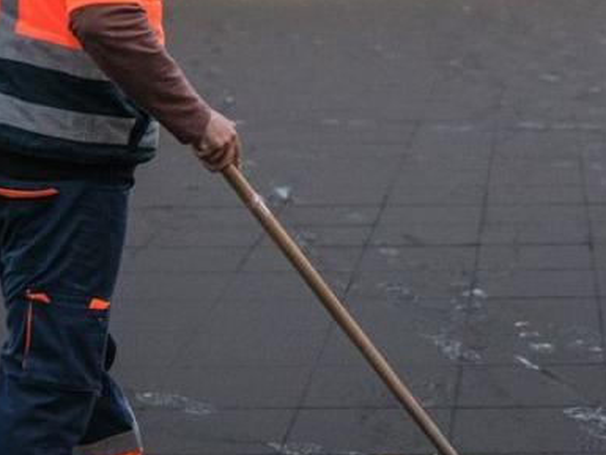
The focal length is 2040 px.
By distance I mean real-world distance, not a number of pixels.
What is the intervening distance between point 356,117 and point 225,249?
309cm

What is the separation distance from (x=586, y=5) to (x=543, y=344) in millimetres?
11287

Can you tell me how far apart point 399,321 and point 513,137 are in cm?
343

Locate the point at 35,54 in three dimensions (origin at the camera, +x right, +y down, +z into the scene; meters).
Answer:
(-0.45, -0.29, 3.48)

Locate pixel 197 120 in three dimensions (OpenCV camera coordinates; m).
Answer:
(-0.18, -0.18, 3.47)

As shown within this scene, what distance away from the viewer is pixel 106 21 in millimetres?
3333

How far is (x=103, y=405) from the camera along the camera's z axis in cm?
396

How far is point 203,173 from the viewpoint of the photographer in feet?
27.2

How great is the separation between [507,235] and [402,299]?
984mm

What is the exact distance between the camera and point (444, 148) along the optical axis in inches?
348

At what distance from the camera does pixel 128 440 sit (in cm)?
398

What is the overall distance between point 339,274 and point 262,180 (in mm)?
1725

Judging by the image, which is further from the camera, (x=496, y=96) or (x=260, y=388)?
(x=496, y=96)

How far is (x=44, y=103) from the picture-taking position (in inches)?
138

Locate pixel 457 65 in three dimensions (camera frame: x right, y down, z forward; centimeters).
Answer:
(91, -96, 1204)

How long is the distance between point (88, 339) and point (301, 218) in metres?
3.81

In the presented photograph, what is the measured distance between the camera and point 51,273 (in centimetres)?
354

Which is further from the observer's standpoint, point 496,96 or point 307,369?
point 496,96

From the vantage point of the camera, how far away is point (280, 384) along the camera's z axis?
519cm

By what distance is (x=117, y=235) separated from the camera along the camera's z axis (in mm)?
3624
